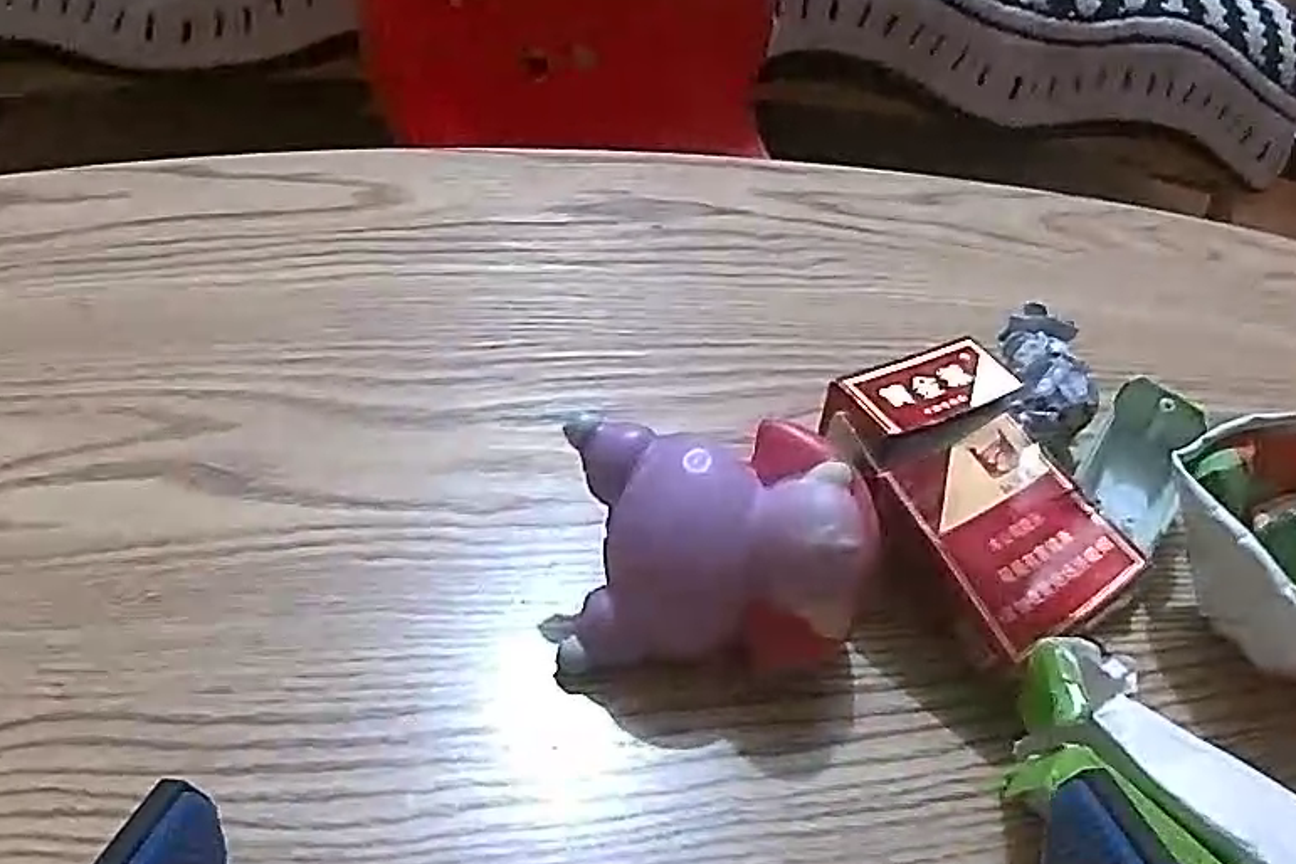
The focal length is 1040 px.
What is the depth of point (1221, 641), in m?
0.283
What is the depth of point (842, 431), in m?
0.277
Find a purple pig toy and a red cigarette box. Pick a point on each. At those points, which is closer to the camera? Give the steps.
Purple pig toy: at (716, 555), depth ≈ 23.3 cm
Red cigarette box: at (969, 495), depth ≈ 26.3 cm
Compare the depths: 23.3 < 26.3
Closer to the camera: purple pig toy
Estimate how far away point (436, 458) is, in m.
0.300
